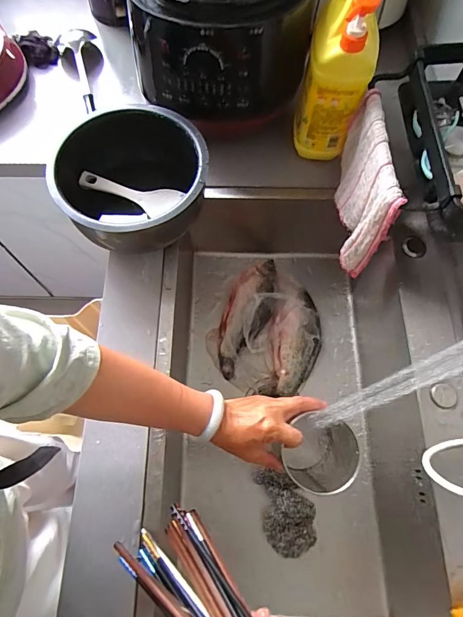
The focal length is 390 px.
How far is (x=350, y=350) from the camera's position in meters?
0.787

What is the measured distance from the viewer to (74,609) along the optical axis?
0.453 meters

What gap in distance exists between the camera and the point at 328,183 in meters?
0.699

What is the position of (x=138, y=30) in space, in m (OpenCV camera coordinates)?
(-0.199, -0.592, 0.802)

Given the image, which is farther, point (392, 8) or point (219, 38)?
point (392, 8)

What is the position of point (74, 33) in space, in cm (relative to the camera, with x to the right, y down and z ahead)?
(-33.5, -58.6, 79.2)

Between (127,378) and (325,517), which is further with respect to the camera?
(325,517)

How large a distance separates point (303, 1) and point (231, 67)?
0.127 meters

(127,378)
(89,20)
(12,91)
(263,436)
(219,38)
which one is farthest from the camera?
(89,20)

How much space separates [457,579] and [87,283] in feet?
3.687

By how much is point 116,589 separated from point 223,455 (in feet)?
0.903

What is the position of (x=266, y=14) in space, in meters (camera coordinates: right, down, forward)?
(0.046, -0.397, 0.520)

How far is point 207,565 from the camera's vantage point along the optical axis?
407 millimetres

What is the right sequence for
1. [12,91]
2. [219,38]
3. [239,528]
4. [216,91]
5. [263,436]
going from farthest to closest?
[12,91] → [239,528] → [216,91] → [219,38] → [263,436]

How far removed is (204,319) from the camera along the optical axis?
796 mm

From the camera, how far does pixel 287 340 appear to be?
76.2cm

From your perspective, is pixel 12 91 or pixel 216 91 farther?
pixel 12 91

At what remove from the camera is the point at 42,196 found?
0.840m

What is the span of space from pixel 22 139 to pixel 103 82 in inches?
9.92

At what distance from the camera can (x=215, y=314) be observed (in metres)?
0.803

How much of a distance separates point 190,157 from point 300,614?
76.3cm

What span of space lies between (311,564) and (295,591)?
4.8 cm

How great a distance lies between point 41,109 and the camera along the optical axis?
823mm
